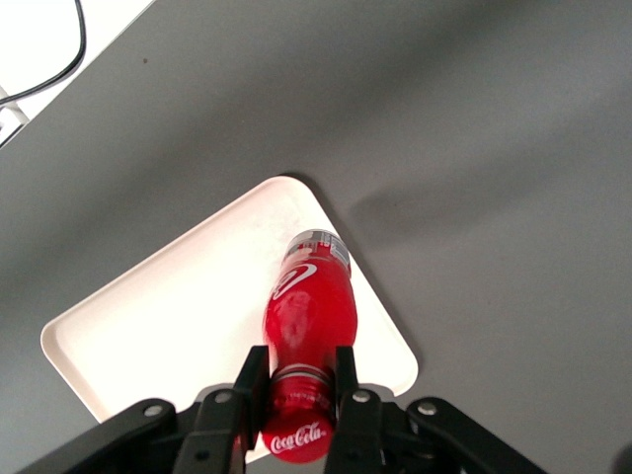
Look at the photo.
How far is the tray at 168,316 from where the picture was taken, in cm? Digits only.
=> 42.1
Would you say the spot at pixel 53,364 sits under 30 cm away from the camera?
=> no
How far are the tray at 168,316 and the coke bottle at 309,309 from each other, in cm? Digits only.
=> 30.0
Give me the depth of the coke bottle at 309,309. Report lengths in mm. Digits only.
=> 176
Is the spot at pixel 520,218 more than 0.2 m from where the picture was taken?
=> yes
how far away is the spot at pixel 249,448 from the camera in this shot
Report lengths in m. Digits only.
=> 0.119
